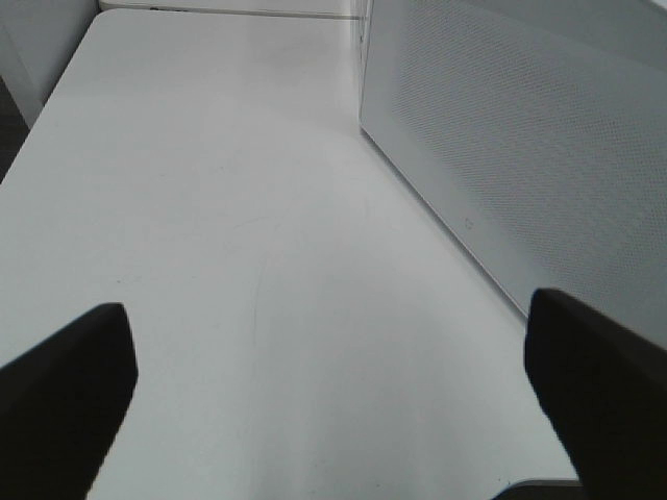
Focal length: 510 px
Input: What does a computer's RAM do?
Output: It temporarily holds the data and programs the computer is using.
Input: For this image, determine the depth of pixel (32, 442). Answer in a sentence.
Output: The estimated depth of pixel (32, 442) from the camera is 8.2 cm.
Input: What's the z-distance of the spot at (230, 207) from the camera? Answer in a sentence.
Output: In this image, the depth of the spot at (230, 207) is roughly 47.8 cm.
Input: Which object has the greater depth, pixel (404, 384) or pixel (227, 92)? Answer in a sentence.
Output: Comparing pixel (227, 92) and pixel (404, 384), the more distant object is pixel (227, 92).
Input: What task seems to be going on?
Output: No clear task is visible, as the gripper is just over an empty pale surface.
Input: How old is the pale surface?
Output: Can't tell from the photo.
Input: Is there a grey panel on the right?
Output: Yes, a grey panel is on the right side.
